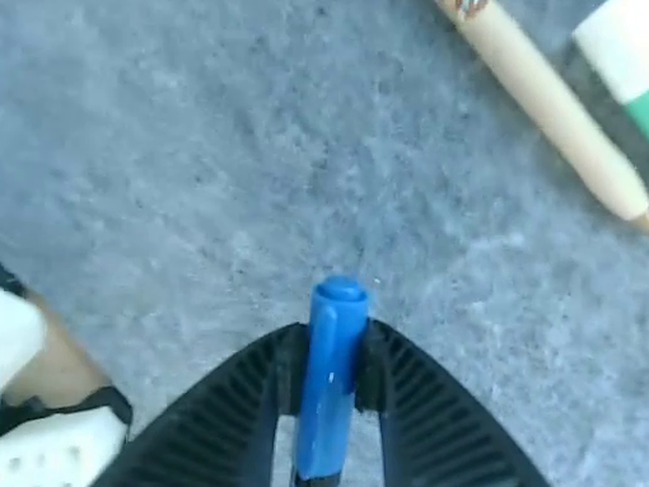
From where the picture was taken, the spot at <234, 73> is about 15 cm away.
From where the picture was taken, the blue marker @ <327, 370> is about 12 cm away.
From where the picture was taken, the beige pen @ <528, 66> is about 13 cm away.
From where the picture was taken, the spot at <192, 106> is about 16 cm away.
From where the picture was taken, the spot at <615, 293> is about 15 cm away.
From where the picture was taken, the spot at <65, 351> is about 17 cm away.
